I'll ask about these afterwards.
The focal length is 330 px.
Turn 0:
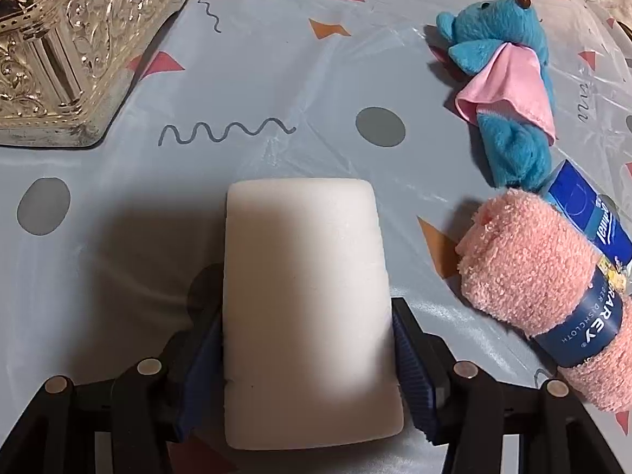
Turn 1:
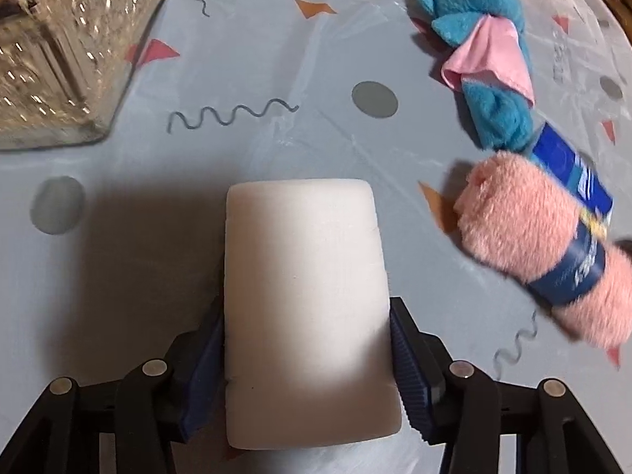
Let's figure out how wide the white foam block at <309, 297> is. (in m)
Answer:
0.051 metres
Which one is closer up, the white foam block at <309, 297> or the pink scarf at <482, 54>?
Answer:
the white foam block
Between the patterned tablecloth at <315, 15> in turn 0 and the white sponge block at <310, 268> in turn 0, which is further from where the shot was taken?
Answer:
the patterned tablecloth
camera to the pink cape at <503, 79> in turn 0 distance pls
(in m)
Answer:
0.152 metres
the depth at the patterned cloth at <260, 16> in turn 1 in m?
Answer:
0.187 metres
